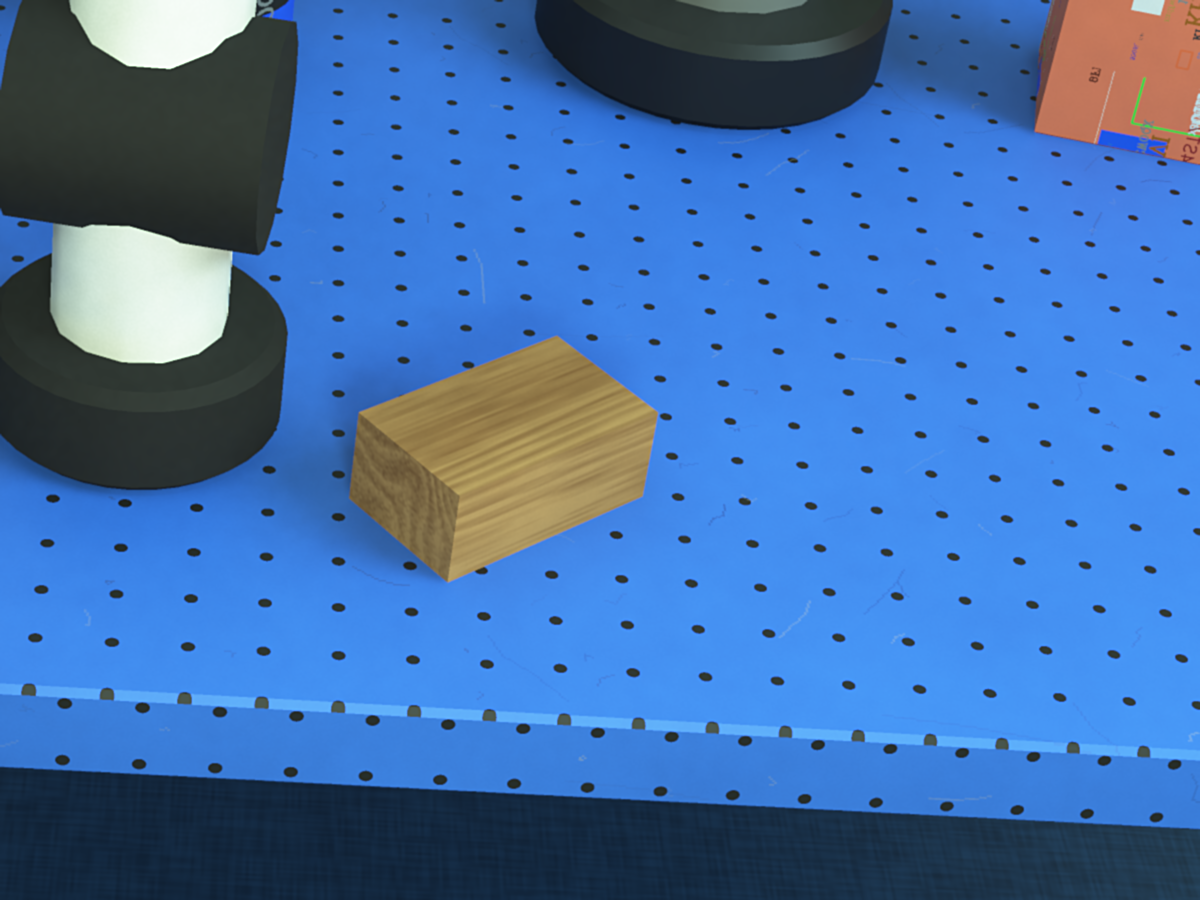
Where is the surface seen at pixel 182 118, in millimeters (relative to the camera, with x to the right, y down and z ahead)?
(-112, -89, 781)

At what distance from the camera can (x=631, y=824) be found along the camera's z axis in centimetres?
166.7

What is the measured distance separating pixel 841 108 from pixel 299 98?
20.0 cm

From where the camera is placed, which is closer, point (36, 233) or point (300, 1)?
point (36, 233)

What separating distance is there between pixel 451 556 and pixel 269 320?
0.312 ft

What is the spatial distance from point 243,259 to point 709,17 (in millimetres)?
210

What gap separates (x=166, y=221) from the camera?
79.7cm

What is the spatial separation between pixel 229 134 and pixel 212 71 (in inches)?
0.71

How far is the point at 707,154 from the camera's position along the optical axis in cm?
104.2

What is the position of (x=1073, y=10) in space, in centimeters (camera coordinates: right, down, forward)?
(17.2, -16.0, 105.7)

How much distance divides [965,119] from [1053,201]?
0.193 ft

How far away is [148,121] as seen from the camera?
0.781m

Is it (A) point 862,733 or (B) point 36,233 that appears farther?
(B) point 36,233

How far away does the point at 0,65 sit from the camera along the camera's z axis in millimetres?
1023

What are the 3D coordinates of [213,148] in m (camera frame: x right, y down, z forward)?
(-0.104, -0.081, 0.783)

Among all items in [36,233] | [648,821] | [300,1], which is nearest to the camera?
[36,233]

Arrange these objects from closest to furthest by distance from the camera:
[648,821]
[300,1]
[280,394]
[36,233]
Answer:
[280,394] → [36,233] → [300,1] → [648,821]

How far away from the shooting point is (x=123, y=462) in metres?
0.831

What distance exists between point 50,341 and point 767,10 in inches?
13.33

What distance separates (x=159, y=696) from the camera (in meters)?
0.774

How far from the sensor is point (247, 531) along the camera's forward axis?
834 mm

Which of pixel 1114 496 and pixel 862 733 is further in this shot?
pixel 1114 496

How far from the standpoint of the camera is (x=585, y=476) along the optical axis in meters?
0.847
